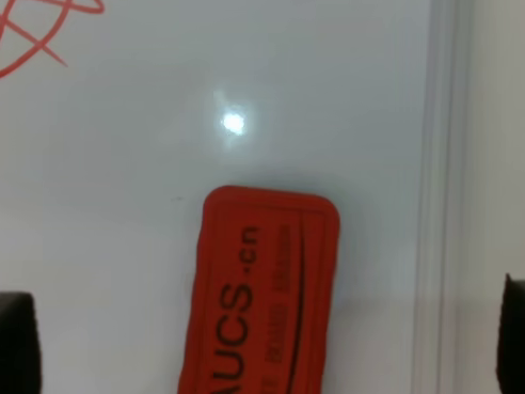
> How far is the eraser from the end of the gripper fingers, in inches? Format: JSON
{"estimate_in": 5.6}
